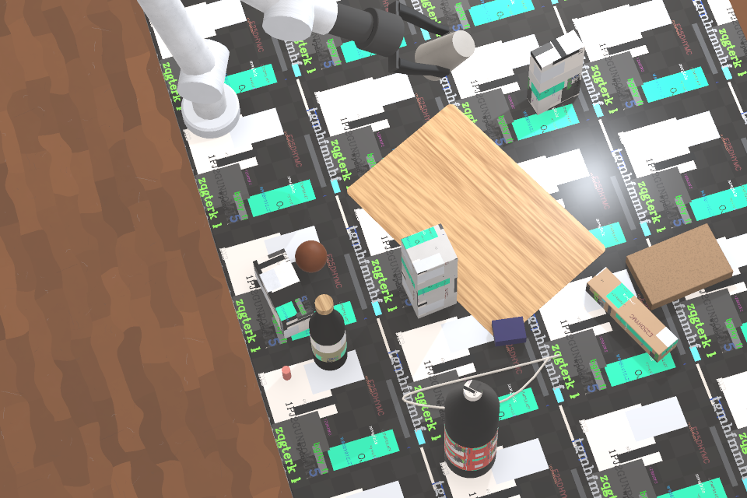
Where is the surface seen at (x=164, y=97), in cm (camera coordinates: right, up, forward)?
(-46.4, 33.6, 486.7)

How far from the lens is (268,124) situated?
13.049ft

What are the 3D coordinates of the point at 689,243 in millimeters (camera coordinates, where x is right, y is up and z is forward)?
(552, 10, 3829)

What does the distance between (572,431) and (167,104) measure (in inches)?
60.04

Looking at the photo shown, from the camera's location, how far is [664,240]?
383.3 centimetres

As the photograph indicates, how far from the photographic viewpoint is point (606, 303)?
12.396 ft

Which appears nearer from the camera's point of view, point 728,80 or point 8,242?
point 728,80

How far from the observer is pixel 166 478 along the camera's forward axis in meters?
4.502

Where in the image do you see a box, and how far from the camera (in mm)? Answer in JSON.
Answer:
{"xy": [555, 72], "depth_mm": 3854}

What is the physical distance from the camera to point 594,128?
3.956 meters

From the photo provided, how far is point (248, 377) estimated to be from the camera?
458.8 cm

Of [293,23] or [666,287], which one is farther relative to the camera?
[666,287]

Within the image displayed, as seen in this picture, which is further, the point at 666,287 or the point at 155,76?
the point at 155,76

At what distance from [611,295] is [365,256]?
439 millimetres

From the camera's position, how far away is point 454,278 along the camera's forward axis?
3.716 metres

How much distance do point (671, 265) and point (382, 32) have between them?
68.1cm

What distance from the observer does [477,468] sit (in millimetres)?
3649

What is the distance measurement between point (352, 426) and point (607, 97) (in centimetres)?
78.0
